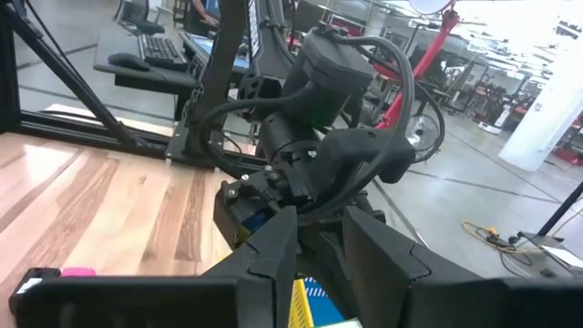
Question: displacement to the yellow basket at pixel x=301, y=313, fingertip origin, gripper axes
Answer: left: 0 mm / down: 249 mm / forward: 187 mm

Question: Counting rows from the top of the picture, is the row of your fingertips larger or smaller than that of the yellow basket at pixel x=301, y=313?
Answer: smaller

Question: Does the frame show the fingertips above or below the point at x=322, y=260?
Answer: above

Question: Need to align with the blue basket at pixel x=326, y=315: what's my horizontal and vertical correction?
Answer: right: 39 mm / down: 300 mm

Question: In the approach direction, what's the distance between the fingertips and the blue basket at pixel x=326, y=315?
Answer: 231 mm

